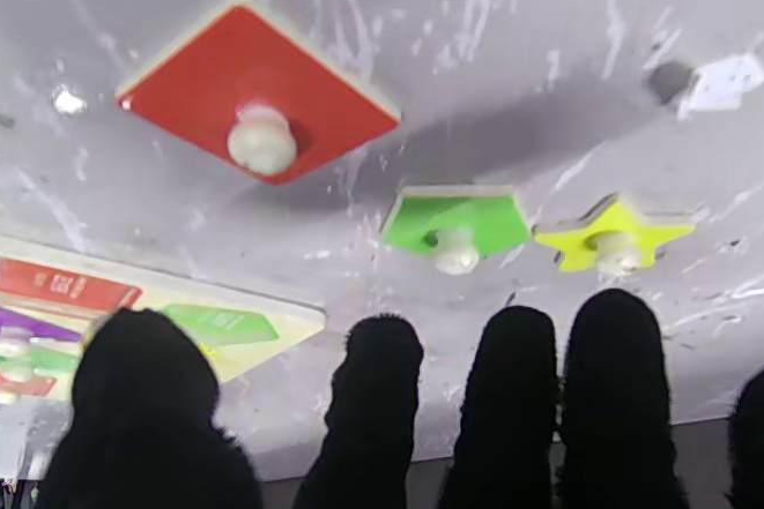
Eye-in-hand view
Measure the width of the white knob at x=259, y=142 from the image.
That'd be about 13mm.
Estimate the true distance between the white knob at x=259, y=142 and the yellow star at x=614, y=240.
My estimate is 107mm.
